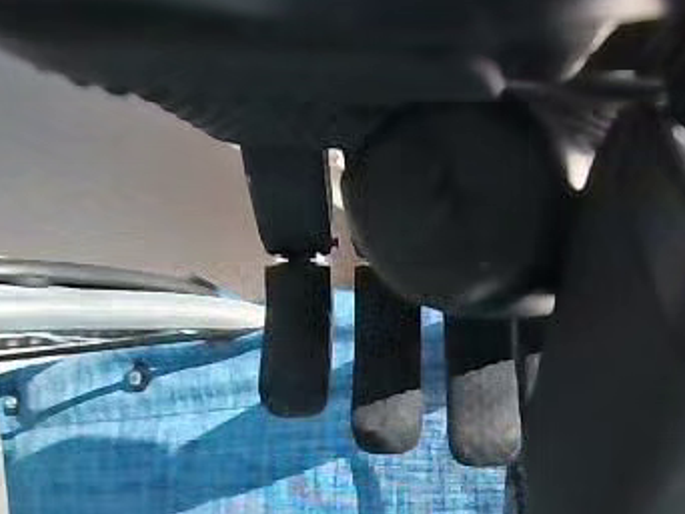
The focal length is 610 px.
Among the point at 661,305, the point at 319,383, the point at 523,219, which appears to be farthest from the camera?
the point at 319,383

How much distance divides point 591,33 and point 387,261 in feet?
0.114

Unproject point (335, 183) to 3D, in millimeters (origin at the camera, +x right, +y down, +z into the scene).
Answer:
(-1, -16, 140)

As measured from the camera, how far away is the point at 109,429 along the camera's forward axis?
0.308 m

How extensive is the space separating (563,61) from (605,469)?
40mm

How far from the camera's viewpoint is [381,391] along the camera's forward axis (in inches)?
5.46

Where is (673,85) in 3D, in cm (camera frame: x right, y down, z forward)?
(3.1, -1.6, 5.5)

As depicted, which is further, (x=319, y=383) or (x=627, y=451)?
(x=319, y=383)

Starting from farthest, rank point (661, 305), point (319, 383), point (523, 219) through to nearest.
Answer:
point (319, 383) > point (523, 219) > point (661, 305)

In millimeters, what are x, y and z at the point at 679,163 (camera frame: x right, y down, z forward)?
(28, -8, 49)

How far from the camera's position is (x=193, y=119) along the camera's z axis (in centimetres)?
7.7

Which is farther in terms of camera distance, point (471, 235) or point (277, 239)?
point (277, 239)

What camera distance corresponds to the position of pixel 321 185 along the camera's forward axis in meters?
0.122

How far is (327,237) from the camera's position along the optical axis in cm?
13.7

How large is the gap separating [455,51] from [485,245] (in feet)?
0.075

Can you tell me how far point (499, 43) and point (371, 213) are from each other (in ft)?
0.087

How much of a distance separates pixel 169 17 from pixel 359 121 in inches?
0.93

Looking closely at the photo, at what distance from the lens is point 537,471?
2.68 inches

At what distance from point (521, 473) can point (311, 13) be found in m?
0.061

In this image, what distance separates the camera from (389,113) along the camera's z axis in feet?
0.235

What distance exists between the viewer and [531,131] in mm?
68

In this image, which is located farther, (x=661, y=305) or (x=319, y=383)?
(x=319, y=383)

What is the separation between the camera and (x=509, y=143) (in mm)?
69
